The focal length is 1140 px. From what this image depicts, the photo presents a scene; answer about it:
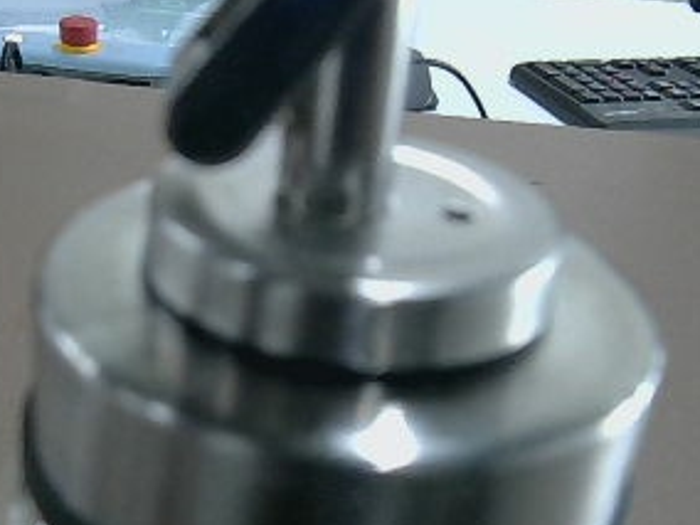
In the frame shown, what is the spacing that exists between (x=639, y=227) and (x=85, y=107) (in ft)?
0.89

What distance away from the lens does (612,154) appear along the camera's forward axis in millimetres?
597

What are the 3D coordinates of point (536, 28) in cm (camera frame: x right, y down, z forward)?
(17.6, -22.2, 114.2)

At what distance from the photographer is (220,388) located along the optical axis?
0.08 metres

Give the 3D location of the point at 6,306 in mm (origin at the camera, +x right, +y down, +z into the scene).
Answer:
(-122, 15, 395)

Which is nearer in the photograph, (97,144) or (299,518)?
(299,518)

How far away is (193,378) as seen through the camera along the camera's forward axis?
78 millimetres

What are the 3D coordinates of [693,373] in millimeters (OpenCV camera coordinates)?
(122, 40, 417)

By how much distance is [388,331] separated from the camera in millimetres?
80

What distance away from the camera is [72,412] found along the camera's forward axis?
0.08 metres

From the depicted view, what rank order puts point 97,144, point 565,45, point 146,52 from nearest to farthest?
1. point 97,144
2. point 146,52
3. point 565,45

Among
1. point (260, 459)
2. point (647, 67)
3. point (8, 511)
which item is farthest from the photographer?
point (647, 67)

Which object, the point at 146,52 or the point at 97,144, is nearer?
the point at 97,144

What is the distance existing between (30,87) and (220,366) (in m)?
0.54

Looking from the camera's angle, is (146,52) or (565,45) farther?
(565,45)

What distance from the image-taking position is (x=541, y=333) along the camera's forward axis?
8.9 centimetres

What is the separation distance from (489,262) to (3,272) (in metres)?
0.36

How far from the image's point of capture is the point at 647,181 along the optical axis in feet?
1.87

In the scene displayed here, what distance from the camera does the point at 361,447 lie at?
0.246 feet

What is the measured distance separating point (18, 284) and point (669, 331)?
0.800 feet

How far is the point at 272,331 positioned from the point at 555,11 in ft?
3.84

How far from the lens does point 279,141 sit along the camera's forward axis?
3.52 inches
